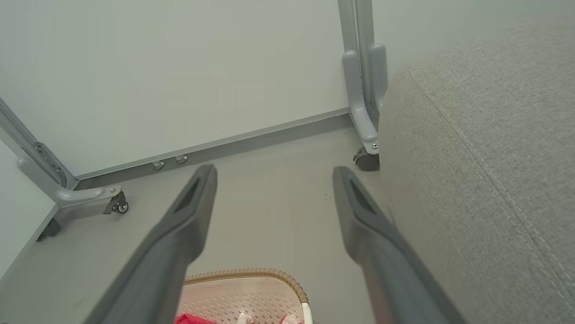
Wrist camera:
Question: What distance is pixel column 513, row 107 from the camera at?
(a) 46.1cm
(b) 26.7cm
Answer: b

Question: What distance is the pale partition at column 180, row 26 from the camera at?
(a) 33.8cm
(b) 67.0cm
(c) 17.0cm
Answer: b

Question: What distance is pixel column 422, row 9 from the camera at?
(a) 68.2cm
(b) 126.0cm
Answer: a

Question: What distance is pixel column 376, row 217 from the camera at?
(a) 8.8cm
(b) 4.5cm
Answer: a

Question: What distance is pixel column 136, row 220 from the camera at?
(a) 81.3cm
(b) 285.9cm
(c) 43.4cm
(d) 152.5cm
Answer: a

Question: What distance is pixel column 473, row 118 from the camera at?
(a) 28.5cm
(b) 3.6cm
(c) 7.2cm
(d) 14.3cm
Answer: a

